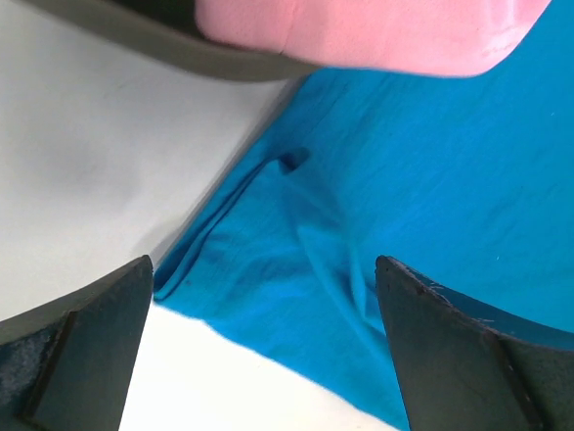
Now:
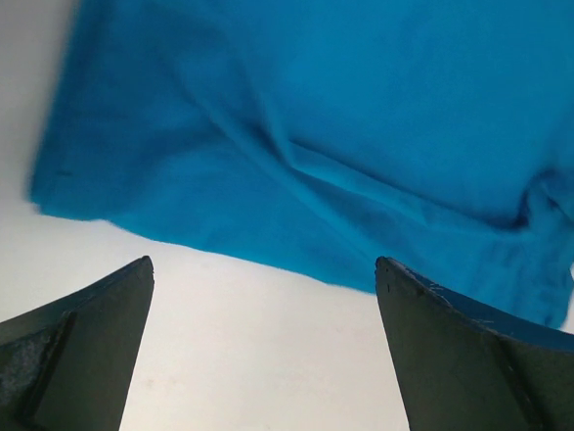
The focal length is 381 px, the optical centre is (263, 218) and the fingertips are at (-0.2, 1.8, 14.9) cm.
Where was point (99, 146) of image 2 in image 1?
[219, 265]
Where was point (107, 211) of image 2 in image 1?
[207, 313]
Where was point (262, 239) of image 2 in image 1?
[316, 358]
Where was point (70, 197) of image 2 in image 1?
[185, 299]
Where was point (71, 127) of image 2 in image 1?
[203, 247]
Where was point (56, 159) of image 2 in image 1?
[185, 268]
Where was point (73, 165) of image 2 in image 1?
[194, 276]
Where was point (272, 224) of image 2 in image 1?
[327, 348]
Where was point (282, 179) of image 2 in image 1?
[348, 317]
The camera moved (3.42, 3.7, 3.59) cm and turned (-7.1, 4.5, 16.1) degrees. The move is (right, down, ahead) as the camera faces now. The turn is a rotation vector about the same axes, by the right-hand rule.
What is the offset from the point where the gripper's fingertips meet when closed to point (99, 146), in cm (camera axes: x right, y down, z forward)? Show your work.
Same point in image 1: (219, 265)
Lens distortion: small
Without the rotation = (219, 265) rotated by (7.1, -4.5, -16.1) degrees = (198, 233)
Disparity in x = 198 - 99 = 99 px
Pixels from centre = 198 - 263 = -65 px
Depth = (focal length * move right - pixels from centre * move ahead) / disparity = (381 * 3.42 - (-65) * 3.59) / 99 = (1303.02 - (-233.35)) / 99 = 1536.37 / 99 = 15.5 cm
Right of the camera = (x - centre x) * depth / focal length = (99 - 263) * 15.5 / 381 = -6.7 cm
Down from the camera = (y - centre y) * depth / focal length = (146 - 218) * 15.5 / 381 = -2.9 cm
From the fingertips = (right, down, depth) - fingertips = (-6.7, -2.9, 15.5) - (-0.2, 1.8, 14.9) = (-6.5, -4.7, 0.6) cm
Between the fingers? no
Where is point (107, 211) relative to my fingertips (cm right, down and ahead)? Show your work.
Same point in image 1: (207, 313)
Lens distortion: small
Without the rotation = (207, 313) rotated by (7.1, -4.5, -16.1) degrees = (200, 281)
Disparity in x = 200 - 107 = 93 px
Pixels from centre = 200 - 263 = -63 px
Depth = (focal length * move right - pixels from centre * move ahead) / disparity = (381 * 3.42 - (-63) * 3.59) / 93 = (1303.02 - (-226.17)) / 93 = 1529.19 / 93 = 16.4 cm
Right of the camera = (x - centre x) * depth / focal length = (107 - 263) * 16.4 / 381 = -6.7 cm
Down from the camera = (y - centre y) * depth / focal length = (211 - 218) * 16.4 / 381 = -0.3 cm
From the fingertips = (right, down, depth) - fingertips = (-6.7, -0.3, 16.4) - (-0.2, 1.8, 14.9) = (-6.5, -2.1, 1.5) cm
Between the fingers? no
